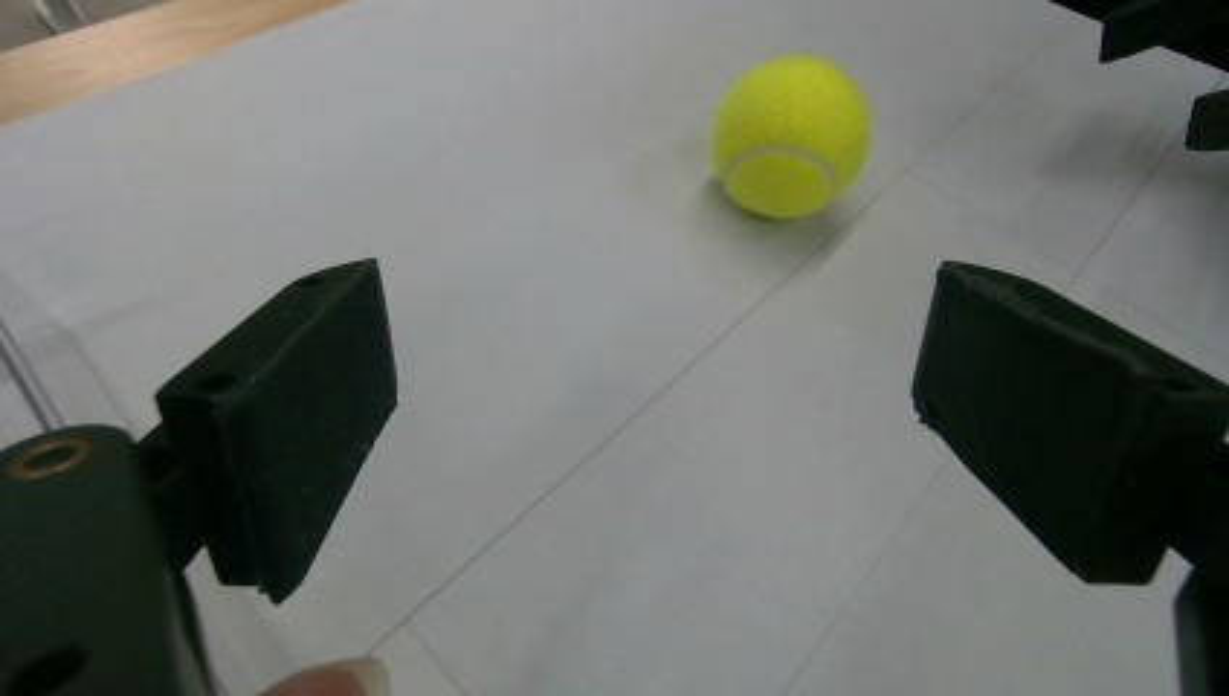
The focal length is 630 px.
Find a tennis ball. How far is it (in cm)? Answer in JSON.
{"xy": [792, 123], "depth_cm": 24.2}
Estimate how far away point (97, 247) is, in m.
0.248
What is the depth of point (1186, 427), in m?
0.063
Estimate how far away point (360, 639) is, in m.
0.176
